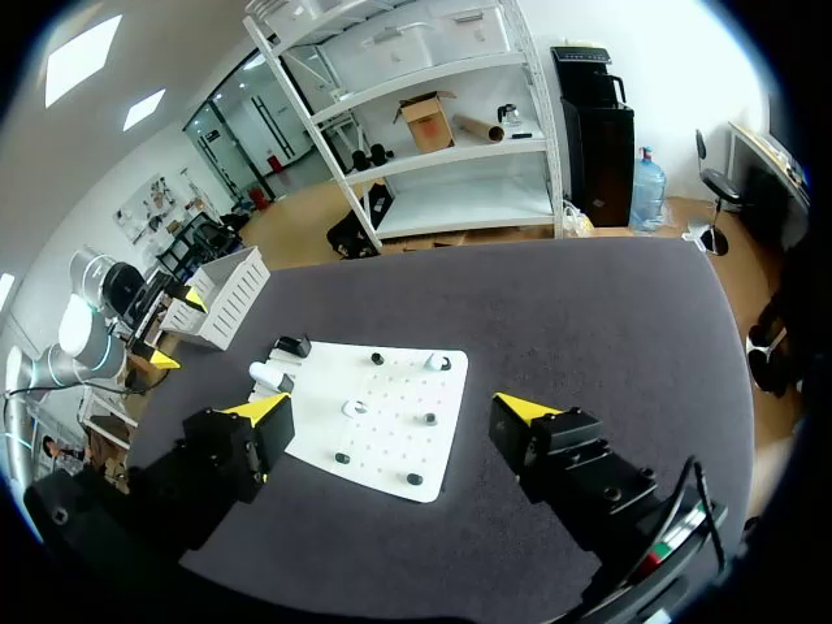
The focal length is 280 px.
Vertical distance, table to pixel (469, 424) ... 0.0 centimeters
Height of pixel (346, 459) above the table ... 1.5 centimeters
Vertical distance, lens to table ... 26.0 centimeters
